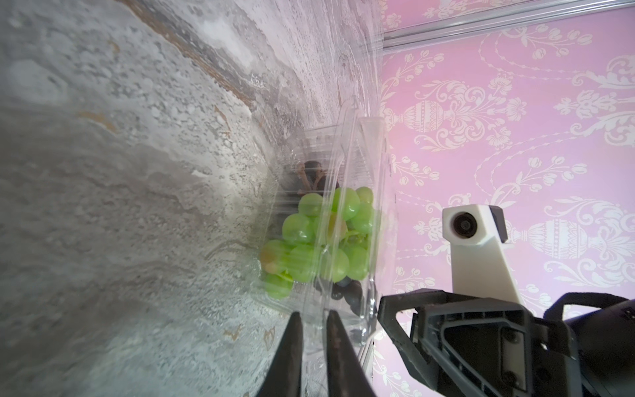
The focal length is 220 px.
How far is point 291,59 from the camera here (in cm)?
17.5

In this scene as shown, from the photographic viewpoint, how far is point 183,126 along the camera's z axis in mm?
97

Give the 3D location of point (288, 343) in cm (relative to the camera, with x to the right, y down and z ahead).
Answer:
(-0.9, 4.6, 7.5)

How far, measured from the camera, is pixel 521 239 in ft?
1.697

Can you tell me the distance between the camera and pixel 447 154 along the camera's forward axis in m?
0.580

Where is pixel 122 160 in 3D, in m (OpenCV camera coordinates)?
(-0.067, -0.011, 0.077)

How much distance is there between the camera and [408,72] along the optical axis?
2.043ft

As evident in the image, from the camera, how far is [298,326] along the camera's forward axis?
8.4 cm

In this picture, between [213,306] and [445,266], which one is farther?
[445,266]

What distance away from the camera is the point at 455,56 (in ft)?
1.897

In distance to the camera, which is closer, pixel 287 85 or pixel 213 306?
pixel 213 306

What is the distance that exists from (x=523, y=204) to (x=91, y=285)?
71.4 centimetres

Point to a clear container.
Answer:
(364,145)

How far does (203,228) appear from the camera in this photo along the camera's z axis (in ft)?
0.353

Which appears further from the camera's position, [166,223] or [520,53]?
[520,53]

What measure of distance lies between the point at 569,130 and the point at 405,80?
37.5cm

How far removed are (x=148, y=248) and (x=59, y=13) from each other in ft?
0.234

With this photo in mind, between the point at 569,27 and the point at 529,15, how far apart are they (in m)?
0.085
